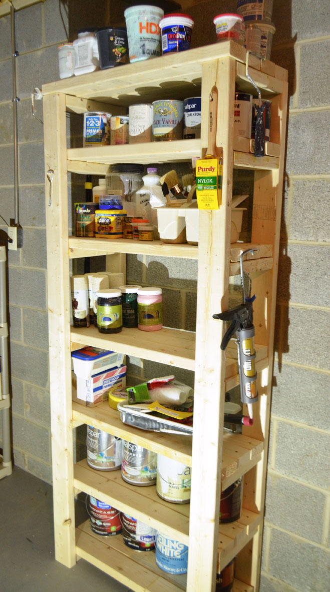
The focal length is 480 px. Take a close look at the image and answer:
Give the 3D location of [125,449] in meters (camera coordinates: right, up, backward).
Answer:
(-0.13, -0.53, -1.67)

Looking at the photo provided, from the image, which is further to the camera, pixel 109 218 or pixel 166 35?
pixel 109 218

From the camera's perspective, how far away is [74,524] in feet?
5.98

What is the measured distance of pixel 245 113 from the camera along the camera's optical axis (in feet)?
4.03

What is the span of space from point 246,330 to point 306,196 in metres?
0.47

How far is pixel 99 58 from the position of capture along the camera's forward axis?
1371mm

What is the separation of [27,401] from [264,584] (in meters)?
1.31

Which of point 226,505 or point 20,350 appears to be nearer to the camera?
point 226,505

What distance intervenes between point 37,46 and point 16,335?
128cm

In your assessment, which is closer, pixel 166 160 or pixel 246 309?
pixel 246 309

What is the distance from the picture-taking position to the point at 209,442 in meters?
1.28

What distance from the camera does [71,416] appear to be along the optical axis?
66.8 inches

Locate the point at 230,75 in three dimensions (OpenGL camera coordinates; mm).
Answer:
(152, 511, -1117)

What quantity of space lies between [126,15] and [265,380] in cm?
111

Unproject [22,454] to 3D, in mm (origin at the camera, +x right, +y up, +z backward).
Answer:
(-715, -796, -2426)

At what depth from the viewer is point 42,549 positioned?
1.90 metres

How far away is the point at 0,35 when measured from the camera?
7.02 ft

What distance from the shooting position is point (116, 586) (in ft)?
5.67

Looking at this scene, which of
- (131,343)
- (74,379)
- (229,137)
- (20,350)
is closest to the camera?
(229,137)

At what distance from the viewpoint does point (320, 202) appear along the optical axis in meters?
1.38

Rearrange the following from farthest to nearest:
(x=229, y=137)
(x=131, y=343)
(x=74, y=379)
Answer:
(x=74, y=379)
(x=131, y=343)
(x=229, y=137)

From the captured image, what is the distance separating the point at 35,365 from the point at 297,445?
4.20 ft

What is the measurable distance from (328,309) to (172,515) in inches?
31.0
